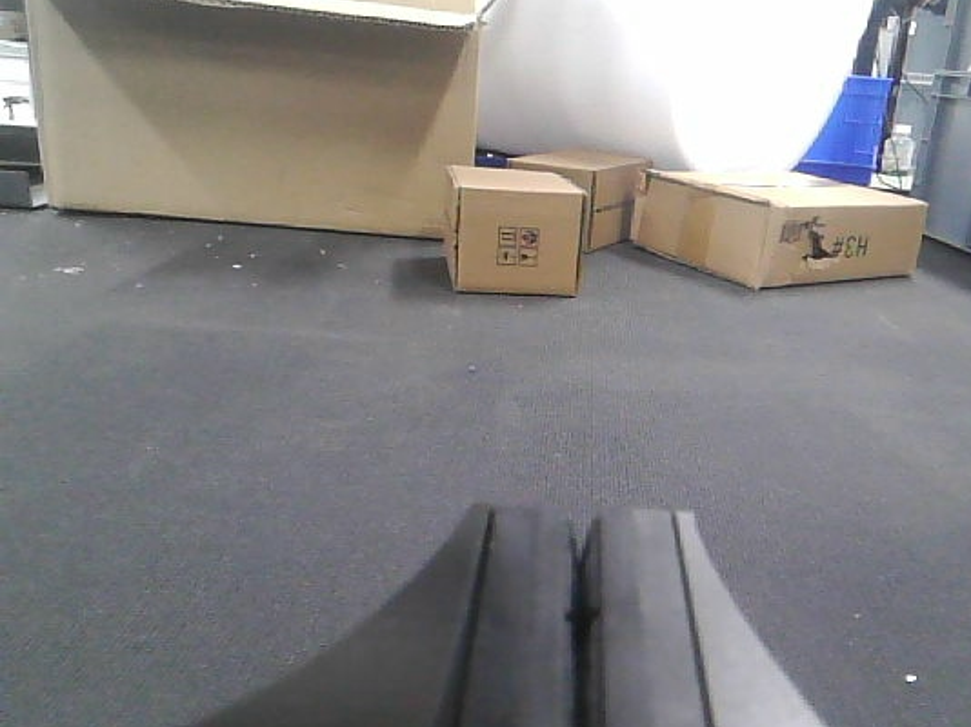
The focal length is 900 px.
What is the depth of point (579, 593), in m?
0.098
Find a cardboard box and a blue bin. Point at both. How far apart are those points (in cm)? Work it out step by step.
Cardboard box: pixel (753, 228), depth ≈ 90.5 cm
Blue bin: pixel (846, 149), depth ≈ 148.8 cm
Offset in the image plane ≈ 35.6 cm
Depth offset = 148.8 - 90.5 = 58.3 cm
Distance = sqrt(offset in the image plane^2 + depth offset^2) = sqrt(35.6^2 + 58.3^2) = 68.3 cm
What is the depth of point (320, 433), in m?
0.498
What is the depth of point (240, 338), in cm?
63.3
